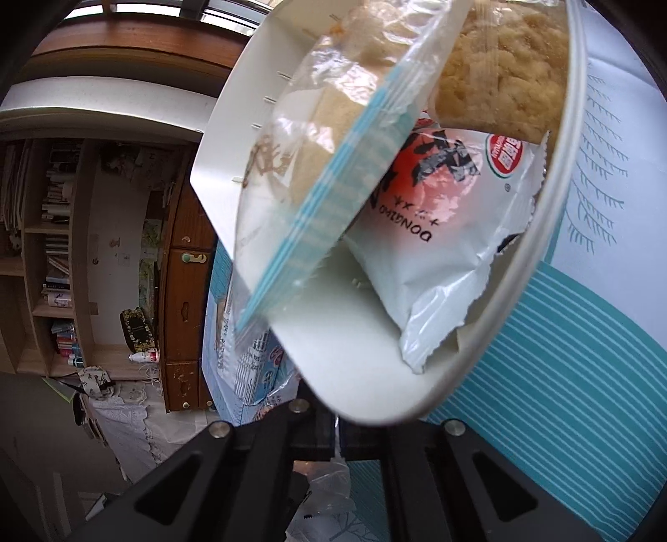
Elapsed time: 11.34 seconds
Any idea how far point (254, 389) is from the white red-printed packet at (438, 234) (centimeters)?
20.5 cm.
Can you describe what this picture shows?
A gripper is at a white container holding packaged food items, with a patterned cloth beneath and wooden shelves in the background.
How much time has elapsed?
11.34 seconds
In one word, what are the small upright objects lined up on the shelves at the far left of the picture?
Books
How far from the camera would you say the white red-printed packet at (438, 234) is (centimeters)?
7.0 cm.
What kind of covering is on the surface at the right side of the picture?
A teal and white patterned cloth
